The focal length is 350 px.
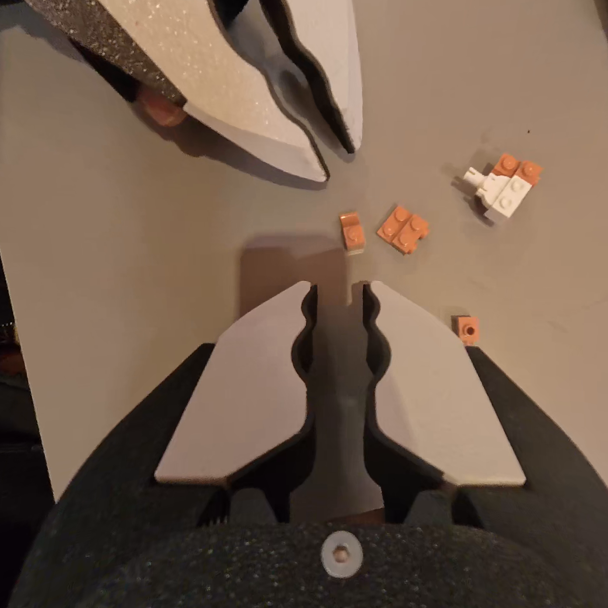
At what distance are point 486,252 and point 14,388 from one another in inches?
8.75

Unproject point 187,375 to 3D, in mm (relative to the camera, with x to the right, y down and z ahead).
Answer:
(-27, 17, 87)

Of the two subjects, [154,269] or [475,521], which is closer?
[475,521]

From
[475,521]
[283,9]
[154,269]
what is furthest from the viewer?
[154,269]

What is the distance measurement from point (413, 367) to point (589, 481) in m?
0.040

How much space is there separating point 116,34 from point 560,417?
20.0cm

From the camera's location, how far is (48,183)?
0.593 ft

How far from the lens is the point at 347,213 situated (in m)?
0.154

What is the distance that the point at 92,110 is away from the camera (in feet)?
0.595

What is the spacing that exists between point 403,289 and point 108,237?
137mm

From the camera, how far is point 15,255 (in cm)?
17.9

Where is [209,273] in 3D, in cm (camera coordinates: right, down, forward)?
(-4.1, -1.3, 16.4)

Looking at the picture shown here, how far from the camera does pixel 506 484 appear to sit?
0.059 m

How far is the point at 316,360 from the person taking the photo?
15.3 cm

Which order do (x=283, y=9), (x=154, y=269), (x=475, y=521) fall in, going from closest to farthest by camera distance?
(x=475, y=521) → (x=283, y=9) → (x=154, y=269)

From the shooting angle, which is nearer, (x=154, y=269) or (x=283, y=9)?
(x=283, y=9)

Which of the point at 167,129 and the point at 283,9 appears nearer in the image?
the point at 283,9

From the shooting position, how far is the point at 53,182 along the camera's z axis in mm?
181

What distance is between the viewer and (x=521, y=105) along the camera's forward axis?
14.9 cm

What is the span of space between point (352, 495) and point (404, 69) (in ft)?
0.624

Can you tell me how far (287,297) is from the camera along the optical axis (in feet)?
0.378

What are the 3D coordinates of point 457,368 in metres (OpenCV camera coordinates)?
(0.039, 0.016, 0.084)

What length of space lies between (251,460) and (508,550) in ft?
0.144
